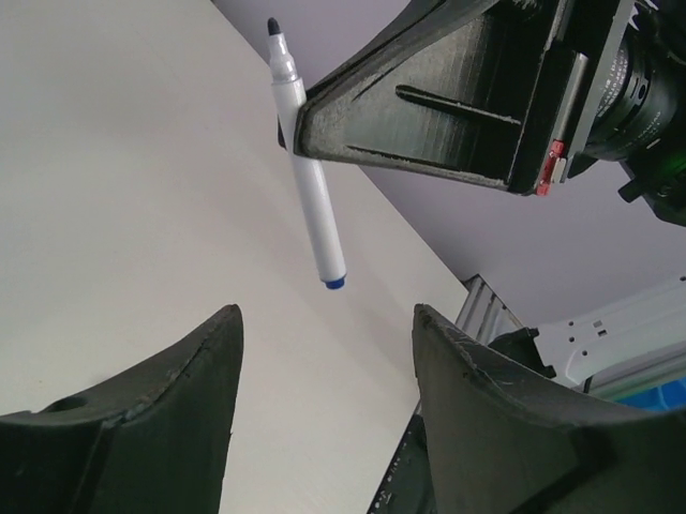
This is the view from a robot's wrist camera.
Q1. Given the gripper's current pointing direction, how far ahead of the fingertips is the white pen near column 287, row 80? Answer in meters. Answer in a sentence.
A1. The approach depth from the fingertips to the white pen near column 287, row 80 is about 0.038m.

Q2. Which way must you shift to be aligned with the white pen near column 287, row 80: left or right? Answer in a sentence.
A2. In the photo, the white pen near column 287, row 80 is found to the left of the gripper.

